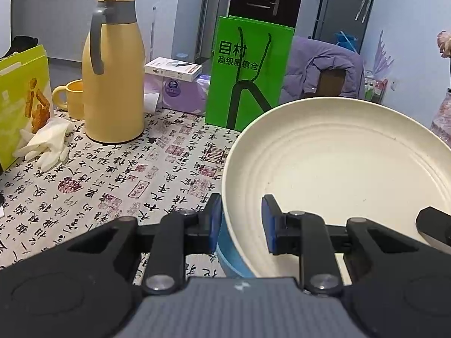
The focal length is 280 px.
<question>Hey, which is nearer the camera, the green paper bag at (x=249, y=50) or the yellow thermos jug?</question>
<answer>the yellow thermos jug</answer>
<question>What's the green paper bag at (x=249, y=50)'s width?</question>
<answer>around 6.8 in</answer>
<question>what is distance of the large cream plate to the camera</question>
<answer>around 8.5 in</answer>
